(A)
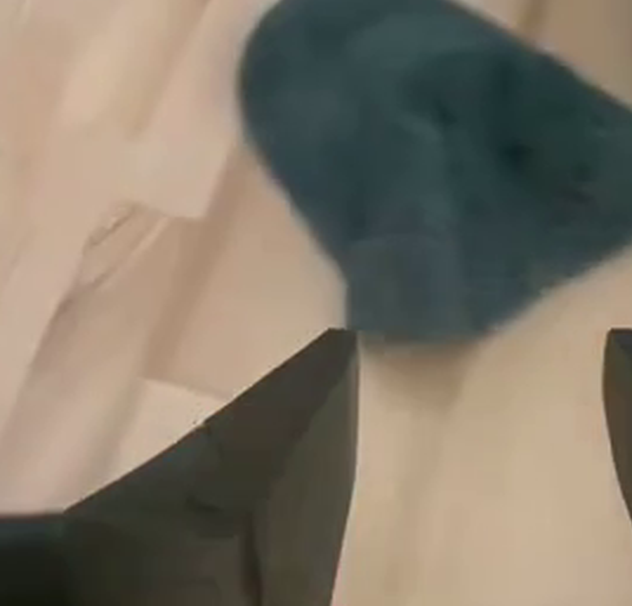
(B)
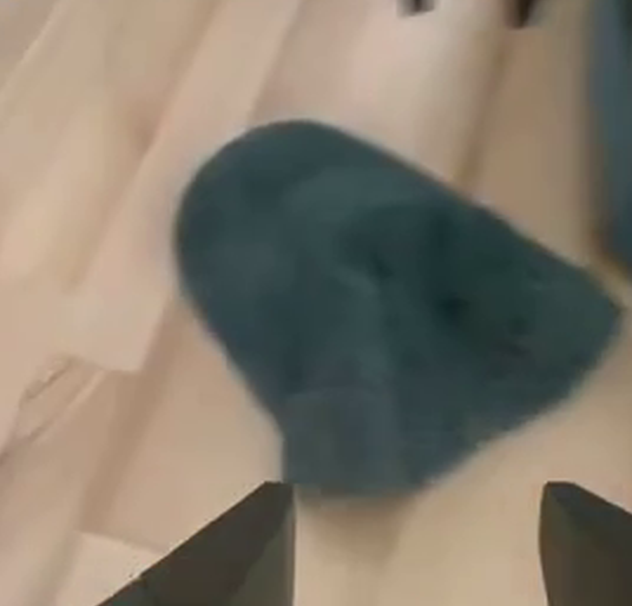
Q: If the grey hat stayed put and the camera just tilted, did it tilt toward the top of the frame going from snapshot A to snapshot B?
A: Yes
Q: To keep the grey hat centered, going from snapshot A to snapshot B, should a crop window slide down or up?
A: Down
